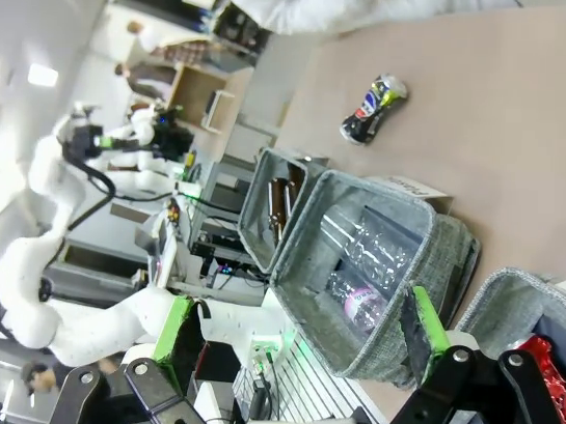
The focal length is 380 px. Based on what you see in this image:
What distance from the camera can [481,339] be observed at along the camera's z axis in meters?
0.33

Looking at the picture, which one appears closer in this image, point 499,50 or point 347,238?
point 499,50

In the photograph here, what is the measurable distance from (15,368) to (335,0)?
12.243 ft

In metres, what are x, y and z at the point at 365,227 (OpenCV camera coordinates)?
(0.132, 0.025, 0.599)

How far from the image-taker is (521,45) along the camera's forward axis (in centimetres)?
39.1

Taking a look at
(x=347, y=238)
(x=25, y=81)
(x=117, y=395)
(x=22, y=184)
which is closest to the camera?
(x=117, y=395)

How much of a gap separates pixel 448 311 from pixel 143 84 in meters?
4.45

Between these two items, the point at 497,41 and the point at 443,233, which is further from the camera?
the point at 497,41

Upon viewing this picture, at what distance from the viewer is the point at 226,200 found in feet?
7.63

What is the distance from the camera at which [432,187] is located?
49.8cm

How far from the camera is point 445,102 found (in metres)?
0.51

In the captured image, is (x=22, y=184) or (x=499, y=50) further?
(x=22, y=184)

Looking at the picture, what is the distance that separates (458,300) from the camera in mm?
395

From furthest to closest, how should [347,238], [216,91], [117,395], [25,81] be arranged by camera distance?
[25,81] > [216,91] > [347,238] > [117,395]

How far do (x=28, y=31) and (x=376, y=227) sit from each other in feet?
11.83

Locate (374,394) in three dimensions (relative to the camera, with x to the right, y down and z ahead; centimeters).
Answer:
(12.9, 25.9, 48.3)

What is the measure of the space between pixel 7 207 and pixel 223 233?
8.121 ft

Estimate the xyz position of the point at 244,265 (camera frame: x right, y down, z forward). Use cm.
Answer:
(-25.9, 36.3, 251.8)

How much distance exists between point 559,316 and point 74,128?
3.375 feet

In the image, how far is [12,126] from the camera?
2923mm

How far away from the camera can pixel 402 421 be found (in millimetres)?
76

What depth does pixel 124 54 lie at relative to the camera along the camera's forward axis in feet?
13.64

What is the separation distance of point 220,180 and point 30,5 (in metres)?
2.48
